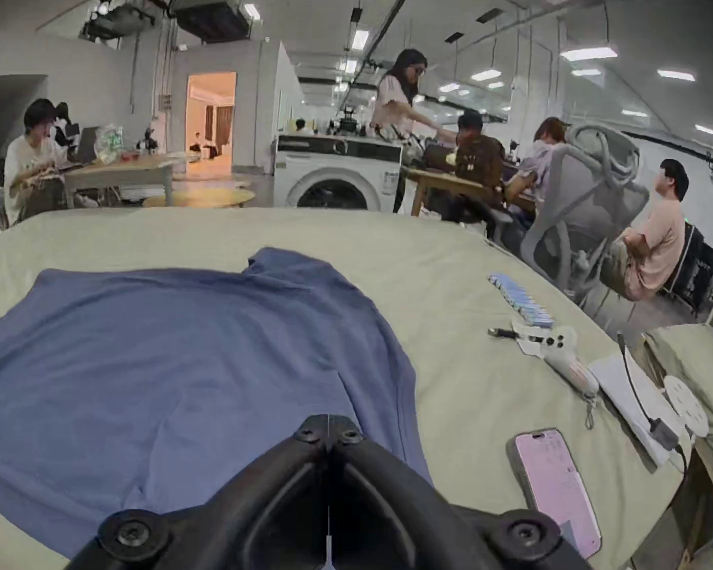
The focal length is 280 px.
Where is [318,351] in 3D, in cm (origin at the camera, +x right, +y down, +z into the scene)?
(-4.3, 7.7, 32.0)

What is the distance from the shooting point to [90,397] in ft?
0.623

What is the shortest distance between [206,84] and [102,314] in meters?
6.449

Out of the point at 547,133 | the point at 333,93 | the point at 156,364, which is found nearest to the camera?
the point at 156,364

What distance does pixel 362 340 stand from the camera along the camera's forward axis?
13.49 inches

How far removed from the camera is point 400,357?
0.316m

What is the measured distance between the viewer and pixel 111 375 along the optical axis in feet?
0.728

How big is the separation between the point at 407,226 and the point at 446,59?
25.679 feet

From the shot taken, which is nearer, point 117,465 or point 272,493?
point 272,493

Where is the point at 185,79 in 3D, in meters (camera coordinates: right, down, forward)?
(-3.403, -4.338, 4.123)

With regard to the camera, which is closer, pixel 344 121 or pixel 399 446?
pixel 399 446

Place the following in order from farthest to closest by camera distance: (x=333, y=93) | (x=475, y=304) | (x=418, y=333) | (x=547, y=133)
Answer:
(x=333, y=93)
(x=547, y=133)
(x=475, y=304)
(x=418, y=333)

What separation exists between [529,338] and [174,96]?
683.8 centimetres

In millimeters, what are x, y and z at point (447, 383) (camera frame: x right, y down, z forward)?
(110, 116, 315)

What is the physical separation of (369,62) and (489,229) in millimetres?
7049

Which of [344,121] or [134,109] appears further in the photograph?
[134,109]

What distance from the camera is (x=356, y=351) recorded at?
0.326 meters

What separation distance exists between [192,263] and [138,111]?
19.994ft

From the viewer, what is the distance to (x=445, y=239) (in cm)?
86.6

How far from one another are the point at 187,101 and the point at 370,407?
6653 mm

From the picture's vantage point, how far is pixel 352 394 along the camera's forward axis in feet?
0.898

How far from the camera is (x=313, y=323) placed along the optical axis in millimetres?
359

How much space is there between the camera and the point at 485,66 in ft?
17.361
